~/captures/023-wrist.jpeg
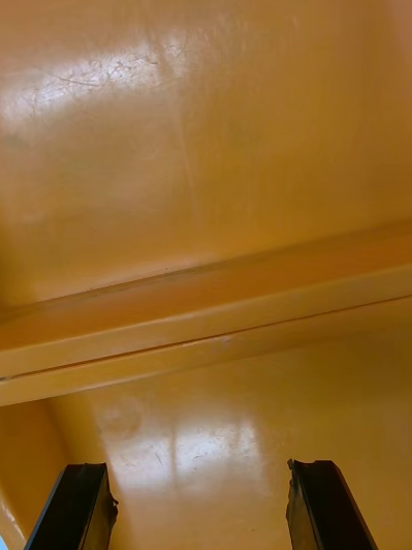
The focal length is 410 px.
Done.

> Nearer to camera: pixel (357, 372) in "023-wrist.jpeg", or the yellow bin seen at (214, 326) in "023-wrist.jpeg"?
Looks like the yellow bin seen at (214, 326) in "023-wrist.jpeg".
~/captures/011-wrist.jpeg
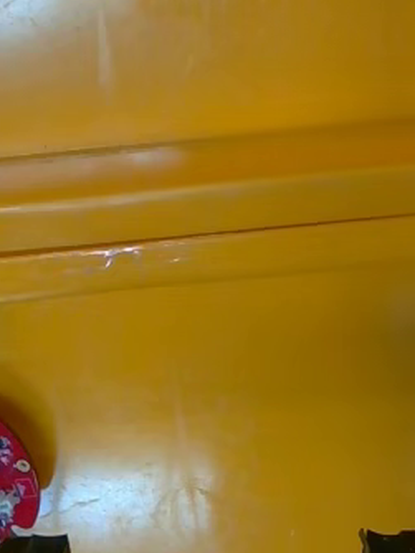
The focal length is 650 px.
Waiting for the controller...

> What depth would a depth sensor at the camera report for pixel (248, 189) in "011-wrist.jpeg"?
Around 19.0 centimetres.
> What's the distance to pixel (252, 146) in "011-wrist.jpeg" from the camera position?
23.4 centimetres.
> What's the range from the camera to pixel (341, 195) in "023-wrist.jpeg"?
Approximately 24.2 centimetres.
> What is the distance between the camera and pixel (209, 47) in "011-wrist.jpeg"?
I'd estimate 23.8 centimetres.
